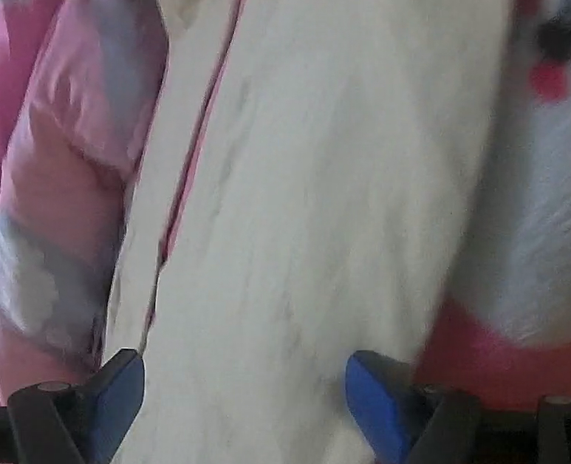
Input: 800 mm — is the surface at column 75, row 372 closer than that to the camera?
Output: yes
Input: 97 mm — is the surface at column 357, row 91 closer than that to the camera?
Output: no
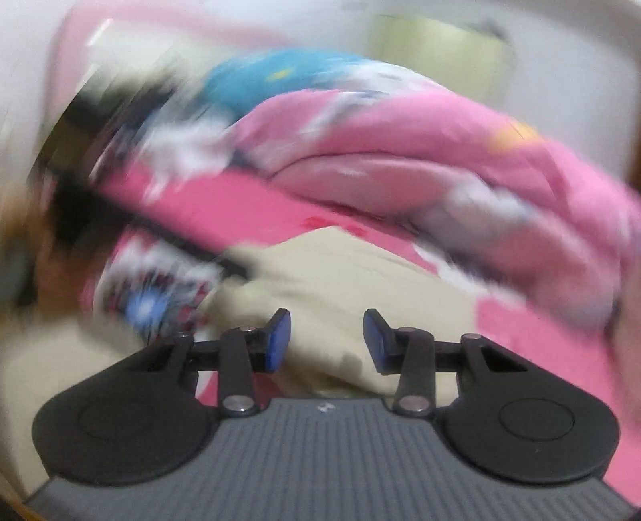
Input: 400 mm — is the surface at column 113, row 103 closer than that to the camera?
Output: no
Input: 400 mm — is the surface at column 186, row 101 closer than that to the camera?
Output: no
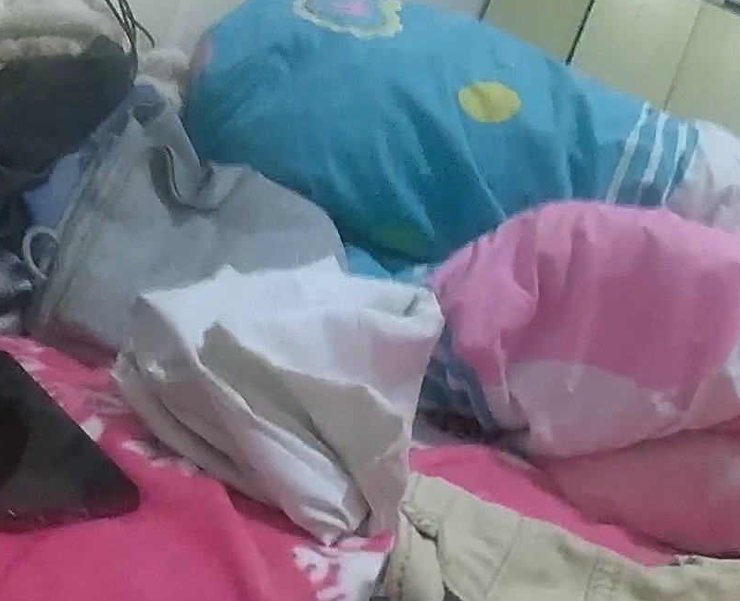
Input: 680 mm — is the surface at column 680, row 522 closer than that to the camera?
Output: yes
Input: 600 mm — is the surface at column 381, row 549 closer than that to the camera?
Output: yes
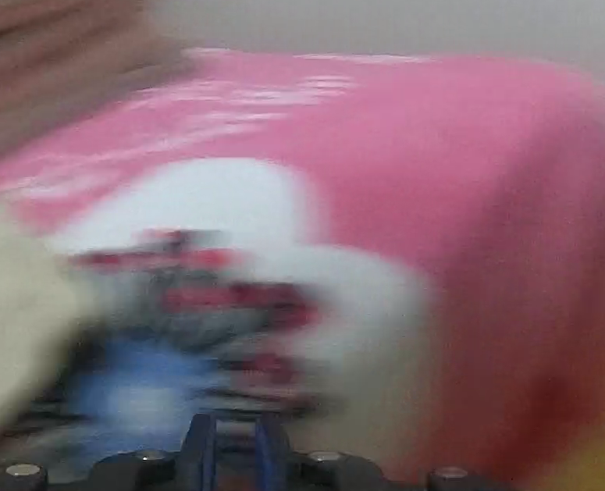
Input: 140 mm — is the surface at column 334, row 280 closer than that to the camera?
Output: no
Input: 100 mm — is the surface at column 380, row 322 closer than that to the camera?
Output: no
